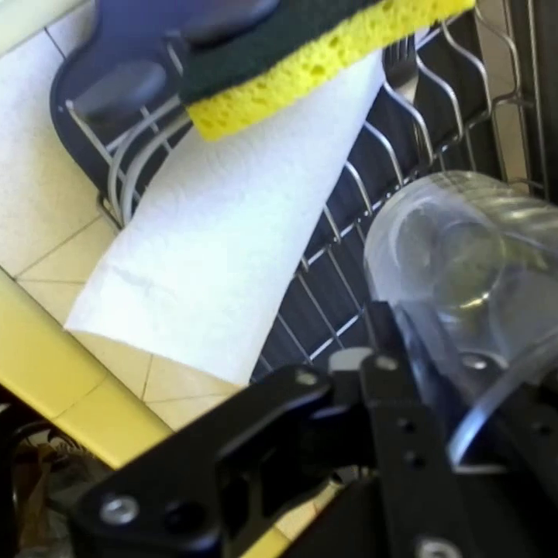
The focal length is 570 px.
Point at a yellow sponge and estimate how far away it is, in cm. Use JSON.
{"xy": [225, 117], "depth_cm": 21.7}
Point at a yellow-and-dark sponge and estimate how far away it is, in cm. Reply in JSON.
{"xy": [246, 78], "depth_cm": 20.7}
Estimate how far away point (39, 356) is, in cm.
40.4
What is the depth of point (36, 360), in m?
0.404
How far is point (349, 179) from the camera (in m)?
0.429
